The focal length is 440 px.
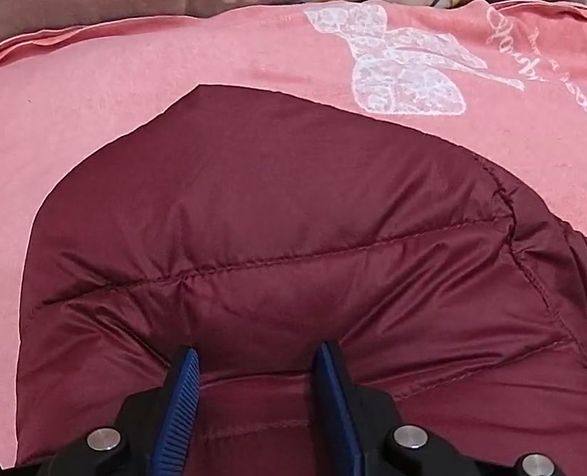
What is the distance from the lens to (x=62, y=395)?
0.102 m

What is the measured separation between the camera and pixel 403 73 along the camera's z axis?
0.401m

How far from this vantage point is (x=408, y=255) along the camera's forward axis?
129mm

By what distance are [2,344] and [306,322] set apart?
17.1cm

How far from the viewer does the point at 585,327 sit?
0.440 feet

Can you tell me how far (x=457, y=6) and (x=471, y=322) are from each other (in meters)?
0.605

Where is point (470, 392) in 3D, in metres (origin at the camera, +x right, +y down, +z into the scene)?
(0.050, 0.042, 0.109)

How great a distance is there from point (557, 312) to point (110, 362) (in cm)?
14.3

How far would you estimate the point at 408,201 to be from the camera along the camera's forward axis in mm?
137

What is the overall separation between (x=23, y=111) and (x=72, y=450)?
15.20 inches

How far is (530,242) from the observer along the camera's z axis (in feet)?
0.461

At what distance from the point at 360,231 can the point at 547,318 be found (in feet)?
0.230

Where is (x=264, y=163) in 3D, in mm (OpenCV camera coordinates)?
(-9, -25, 141)

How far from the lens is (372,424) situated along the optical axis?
0.082 m

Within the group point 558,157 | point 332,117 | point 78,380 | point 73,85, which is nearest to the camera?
point 78,380

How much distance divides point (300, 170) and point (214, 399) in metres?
0.076

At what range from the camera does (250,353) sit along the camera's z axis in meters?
0.119

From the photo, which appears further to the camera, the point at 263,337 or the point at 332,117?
the point at 332,117

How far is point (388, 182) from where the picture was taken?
13.9 centimetres

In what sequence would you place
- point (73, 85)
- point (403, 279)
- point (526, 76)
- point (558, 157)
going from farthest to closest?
1. point (526, 76)
2. point (73, 85)
3. point (558, 157)
4. point (403, 279)

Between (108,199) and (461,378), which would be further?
(108,199)

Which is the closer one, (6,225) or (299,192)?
(299,192)

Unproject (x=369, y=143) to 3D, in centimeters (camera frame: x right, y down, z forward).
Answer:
(2.7, -3.3, 14.9)
